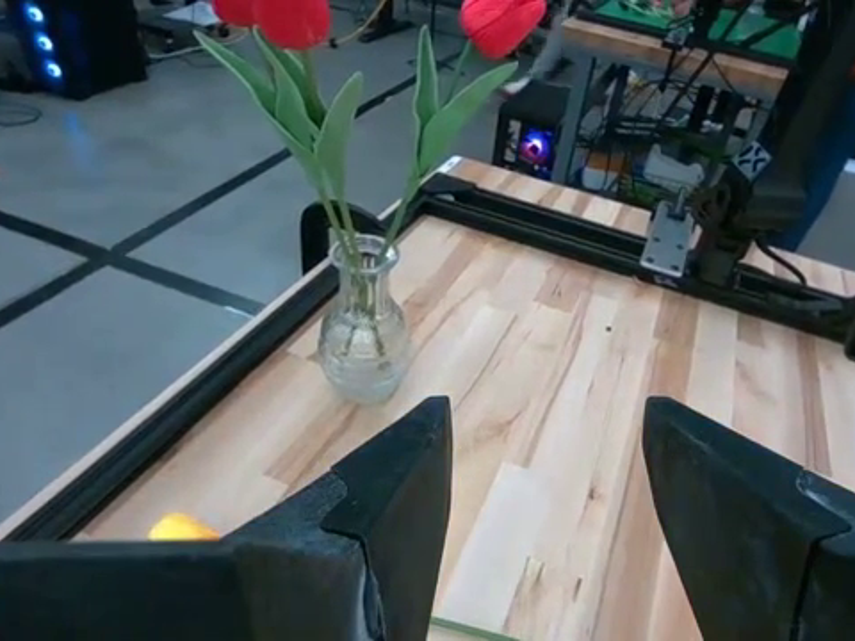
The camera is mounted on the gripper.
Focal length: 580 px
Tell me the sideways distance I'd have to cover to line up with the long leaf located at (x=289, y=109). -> It comes to 126 millimeters left.
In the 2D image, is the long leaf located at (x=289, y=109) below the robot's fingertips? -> No.
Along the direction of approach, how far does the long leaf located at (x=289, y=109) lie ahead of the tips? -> Looks like 246 millimeters.
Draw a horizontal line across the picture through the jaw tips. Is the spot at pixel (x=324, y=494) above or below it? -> The spot at pixel (x=324, y=494) appears below the jaw tips in the picture.
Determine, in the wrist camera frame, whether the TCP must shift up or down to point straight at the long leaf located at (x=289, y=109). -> Move the hand up.
